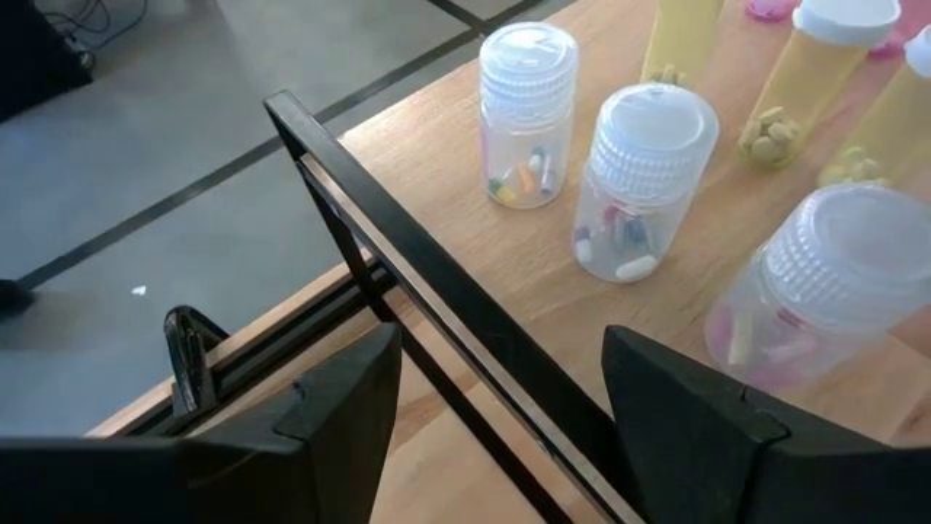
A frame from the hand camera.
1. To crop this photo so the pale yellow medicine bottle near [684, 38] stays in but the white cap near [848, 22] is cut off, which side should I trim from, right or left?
right
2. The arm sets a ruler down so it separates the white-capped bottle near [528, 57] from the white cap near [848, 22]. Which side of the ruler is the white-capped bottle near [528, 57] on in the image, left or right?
left
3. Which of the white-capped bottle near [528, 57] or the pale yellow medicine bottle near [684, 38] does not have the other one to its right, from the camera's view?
the pale yellow medicine bottle
